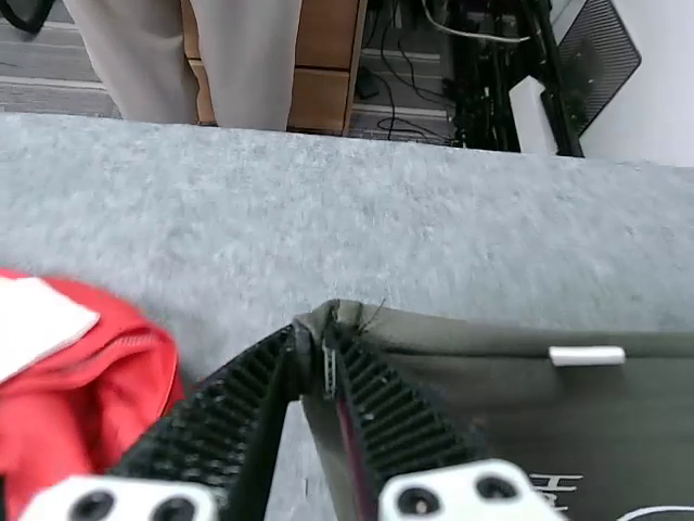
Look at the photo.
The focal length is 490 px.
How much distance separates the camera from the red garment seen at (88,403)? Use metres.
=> 0.27 metres from the camera.
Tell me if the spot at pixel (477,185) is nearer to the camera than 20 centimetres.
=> No.
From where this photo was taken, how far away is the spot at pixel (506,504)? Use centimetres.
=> 7 centimetres or so.
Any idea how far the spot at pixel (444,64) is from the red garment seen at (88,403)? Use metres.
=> Close to 1.34 metres.
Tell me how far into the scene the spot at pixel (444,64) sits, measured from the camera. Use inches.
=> Its depth is about 54 inches.
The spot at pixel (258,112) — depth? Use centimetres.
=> 79 centimetres from the camera.
